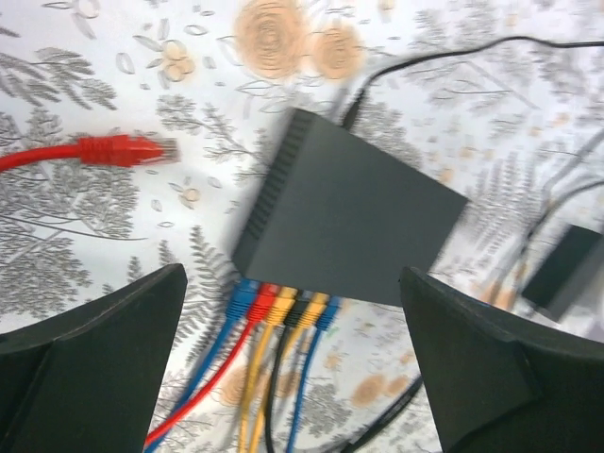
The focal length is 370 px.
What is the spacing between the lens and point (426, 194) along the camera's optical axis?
10.02 inches

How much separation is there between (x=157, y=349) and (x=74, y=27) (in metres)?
0.135

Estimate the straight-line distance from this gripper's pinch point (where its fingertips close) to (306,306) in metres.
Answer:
0.111

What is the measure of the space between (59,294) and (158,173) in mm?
81

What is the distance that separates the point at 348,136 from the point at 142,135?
108 mm

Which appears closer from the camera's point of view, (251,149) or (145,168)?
(145,168)

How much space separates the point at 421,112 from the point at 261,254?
15.2cm

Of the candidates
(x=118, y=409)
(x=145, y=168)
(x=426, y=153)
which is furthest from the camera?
(x=426, y=153)

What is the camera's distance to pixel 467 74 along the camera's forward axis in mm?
265

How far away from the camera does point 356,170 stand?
21.8cm

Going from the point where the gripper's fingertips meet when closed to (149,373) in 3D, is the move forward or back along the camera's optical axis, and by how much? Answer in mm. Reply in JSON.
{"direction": "back", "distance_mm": 34}

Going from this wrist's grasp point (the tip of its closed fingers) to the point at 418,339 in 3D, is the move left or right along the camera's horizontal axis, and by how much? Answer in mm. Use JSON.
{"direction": "right", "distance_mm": 44}

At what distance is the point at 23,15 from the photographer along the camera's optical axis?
0.469 ft

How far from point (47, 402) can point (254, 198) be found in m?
0.164

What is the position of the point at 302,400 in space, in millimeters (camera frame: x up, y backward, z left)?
(-149, -322, -7)

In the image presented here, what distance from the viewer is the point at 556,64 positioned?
0.309m

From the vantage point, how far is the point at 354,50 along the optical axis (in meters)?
0.215

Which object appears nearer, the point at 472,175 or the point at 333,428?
the point at 472,175

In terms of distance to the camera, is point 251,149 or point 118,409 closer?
point 118,409

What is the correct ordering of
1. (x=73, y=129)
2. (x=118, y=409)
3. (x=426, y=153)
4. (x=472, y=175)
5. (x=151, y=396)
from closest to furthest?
(x=118, y=409) < (x=151, y=396) < (x=73, y=129) < (x=426, y=153) < (x=472, y=175)

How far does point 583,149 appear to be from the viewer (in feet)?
1.258

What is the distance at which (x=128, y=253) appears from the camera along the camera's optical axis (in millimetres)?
199

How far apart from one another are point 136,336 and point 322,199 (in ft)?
0.439

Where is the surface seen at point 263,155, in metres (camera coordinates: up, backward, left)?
(0.043, -0.214, 0.018)

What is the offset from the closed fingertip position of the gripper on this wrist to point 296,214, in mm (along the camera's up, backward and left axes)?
(27, -61, -3)

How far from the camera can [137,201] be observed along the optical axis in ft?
0.624

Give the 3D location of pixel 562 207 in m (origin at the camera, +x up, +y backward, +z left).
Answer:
(0.026, -0.410, -0.301)
